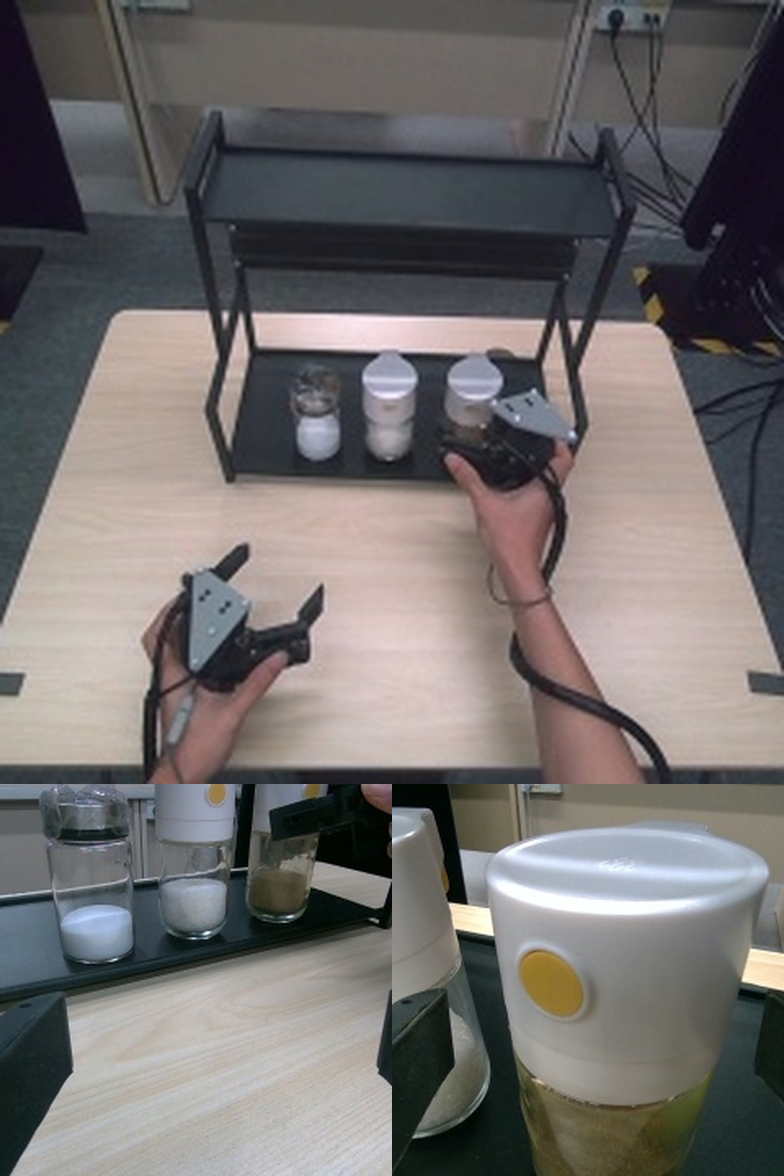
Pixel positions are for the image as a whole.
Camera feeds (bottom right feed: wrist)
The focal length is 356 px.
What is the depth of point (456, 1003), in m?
0.132
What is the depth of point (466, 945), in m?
0.313
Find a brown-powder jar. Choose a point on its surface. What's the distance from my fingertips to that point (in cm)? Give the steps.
Where the fingertips would meet: at (599, 1000), depth ≈ 11.2 cm
Brown-powder jar: at (626, 948), depth ≈ 5.9 cm
Forward = object depth - fingertip depth = 5.9 - 11.2 = -5.3 cm
Right of the fingertips ≈ 0.0 cm
Down from the fingertips ≈ -1.2 cm
Total distance = √(forward² + right² + down²) = √((-5.3)² + 0.0² + (-1.2)²) = 5.4 cm
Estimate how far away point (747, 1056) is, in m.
0.201
